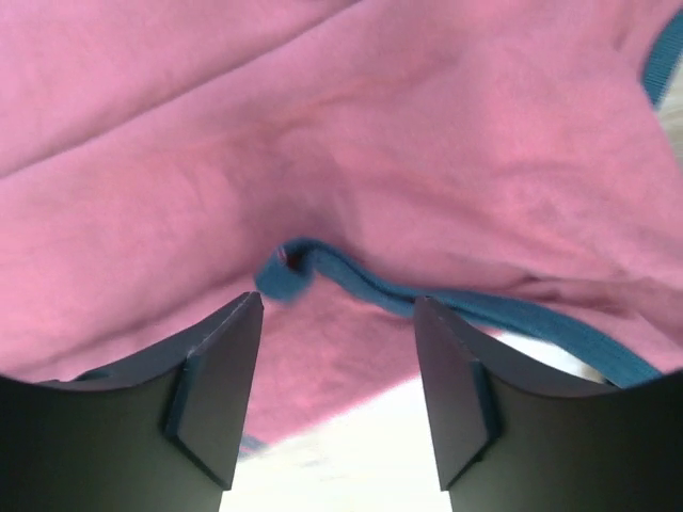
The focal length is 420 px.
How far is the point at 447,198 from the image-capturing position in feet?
0.714

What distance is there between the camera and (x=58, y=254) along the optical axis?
239 millimetres

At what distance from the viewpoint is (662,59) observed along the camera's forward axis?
0.196 metres

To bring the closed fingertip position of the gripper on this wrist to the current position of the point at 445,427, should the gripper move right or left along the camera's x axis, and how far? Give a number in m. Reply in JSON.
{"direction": "right", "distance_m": 0.029}

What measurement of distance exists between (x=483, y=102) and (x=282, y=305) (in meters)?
0.150

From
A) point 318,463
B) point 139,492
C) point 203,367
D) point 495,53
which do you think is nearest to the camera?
point 139,492

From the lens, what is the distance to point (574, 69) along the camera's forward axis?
0.201 metres

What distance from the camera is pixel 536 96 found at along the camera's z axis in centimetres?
20.4

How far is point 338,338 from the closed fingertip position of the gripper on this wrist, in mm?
93

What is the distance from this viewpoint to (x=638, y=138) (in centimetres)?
20.4

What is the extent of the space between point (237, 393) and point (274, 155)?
137 millimetres

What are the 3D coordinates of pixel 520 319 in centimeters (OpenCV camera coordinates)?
(9.2, 3.3, 21.6)

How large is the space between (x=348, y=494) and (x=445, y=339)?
0.658 ft

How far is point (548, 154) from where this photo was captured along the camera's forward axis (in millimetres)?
209

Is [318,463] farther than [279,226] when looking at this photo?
Yes

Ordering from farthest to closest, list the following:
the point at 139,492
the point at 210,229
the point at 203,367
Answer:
the point at 210,229 → the point at 203,367 → the point at 139,492

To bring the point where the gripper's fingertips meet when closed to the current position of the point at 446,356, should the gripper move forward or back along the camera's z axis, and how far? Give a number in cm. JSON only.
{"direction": "back", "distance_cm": 4.5}

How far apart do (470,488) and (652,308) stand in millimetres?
197

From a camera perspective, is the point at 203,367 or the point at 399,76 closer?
the point at 203,367

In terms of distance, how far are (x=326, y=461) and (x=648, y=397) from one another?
245 millimetres

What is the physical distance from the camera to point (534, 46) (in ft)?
0.656

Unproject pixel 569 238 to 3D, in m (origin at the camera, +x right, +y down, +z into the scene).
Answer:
(0.119, -0.009, 0.218)

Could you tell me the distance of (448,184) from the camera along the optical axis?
21.6cm

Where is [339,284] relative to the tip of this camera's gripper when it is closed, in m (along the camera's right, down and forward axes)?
(0.001, -0.002, 0.078)

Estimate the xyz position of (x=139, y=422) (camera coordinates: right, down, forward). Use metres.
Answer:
(-0.030, 0.025, 0.062)

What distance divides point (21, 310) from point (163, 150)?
0.440ft
